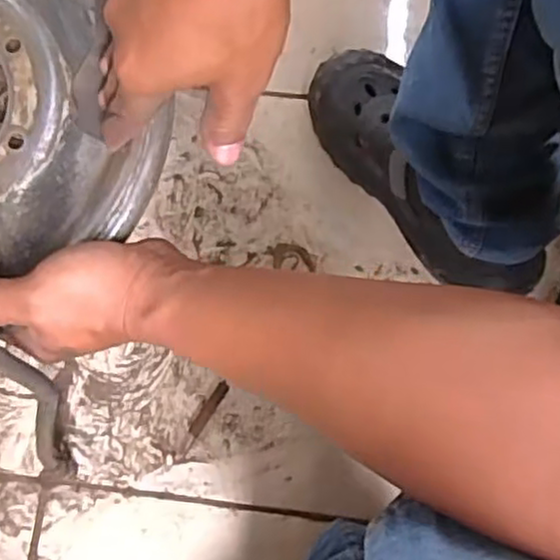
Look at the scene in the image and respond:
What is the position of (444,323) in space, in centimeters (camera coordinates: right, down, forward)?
(6.0, 1.6, 26.7)

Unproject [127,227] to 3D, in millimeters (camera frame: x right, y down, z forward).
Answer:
(-81, -28, 362)

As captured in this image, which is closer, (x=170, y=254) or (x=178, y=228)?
(x=170, y=254)

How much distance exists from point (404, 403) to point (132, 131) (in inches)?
7.62

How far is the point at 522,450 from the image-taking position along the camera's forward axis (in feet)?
0.763

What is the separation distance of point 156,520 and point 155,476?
0.036 meters

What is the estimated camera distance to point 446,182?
0.552 metres

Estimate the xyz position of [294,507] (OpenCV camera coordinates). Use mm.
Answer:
(10, 196, 626)

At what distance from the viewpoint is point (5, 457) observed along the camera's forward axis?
61.5cm

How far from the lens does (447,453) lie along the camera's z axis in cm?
24.8

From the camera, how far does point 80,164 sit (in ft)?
1.290

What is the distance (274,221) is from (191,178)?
9.4 centimetres

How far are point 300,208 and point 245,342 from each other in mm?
402

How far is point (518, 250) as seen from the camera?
58.4cm

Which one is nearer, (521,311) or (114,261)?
(521,311)

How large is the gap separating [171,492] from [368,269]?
0.274 meters

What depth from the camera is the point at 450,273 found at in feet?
2.101

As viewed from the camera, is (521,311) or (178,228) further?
(178,228)

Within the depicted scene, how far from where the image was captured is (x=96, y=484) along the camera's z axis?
619 mm

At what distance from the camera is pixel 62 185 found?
0.389 m

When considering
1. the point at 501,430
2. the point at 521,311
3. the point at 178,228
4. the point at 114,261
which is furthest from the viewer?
the point at 178,228

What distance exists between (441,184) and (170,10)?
334mm

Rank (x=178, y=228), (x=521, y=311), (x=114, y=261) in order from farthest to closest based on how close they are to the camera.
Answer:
(x=178, y=228) > (x=114, y=261) > (x=521, y=311)
